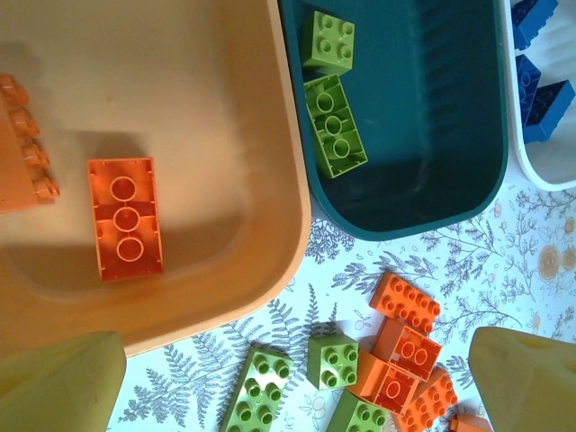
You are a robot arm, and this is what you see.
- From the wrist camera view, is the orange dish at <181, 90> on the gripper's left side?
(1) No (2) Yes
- 2
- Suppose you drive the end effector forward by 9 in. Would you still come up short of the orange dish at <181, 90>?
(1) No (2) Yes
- 1
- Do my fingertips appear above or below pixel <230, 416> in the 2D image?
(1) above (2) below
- 1
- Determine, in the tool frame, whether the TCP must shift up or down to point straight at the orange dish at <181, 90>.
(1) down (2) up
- 2
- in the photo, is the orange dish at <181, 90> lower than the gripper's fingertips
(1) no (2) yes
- 1
